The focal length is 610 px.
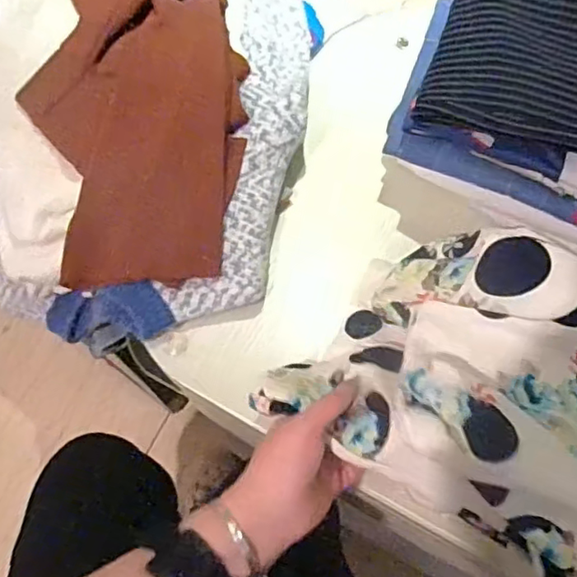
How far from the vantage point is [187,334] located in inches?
23.23

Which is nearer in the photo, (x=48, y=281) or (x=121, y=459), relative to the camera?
(x=48, y=281)

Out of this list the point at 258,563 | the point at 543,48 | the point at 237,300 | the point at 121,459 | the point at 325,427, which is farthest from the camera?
the point at 121,459

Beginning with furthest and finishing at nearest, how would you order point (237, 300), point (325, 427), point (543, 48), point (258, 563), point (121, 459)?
point (121, 459), point (237, 300), point (543, 48), point (325, 427), point (258, 563)

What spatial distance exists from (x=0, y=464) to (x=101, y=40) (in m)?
0.823

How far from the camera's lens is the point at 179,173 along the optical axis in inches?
23.65

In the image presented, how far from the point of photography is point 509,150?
541 mm

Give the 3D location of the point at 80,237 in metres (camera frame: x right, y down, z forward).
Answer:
(-0.194, -0.045, 0.592)

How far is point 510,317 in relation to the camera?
43.3cm

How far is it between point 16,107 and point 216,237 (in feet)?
0.772

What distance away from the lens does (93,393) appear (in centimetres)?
114.8

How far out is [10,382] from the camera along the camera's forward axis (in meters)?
1.163

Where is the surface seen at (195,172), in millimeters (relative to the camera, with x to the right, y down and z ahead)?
(-87, -107, 599)

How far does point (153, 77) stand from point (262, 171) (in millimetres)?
131

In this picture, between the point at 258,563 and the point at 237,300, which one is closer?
the point at 258,563

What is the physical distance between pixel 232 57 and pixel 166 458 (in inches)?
28.50

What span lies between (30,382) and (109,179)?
0.709m

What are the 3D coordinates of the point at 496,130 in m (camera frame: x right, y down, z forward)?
(0.178, -0.132, 0.528)

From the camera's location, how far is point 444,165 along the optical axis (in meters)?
0.576

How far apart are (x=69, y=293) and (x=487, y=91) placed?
0.444 m

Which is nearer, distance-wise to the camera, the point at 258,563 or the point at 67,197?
the point at 258,563

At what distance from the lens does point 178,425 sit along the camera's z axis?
3.626ft

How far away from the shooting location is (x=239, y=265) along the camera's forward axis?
585 mm
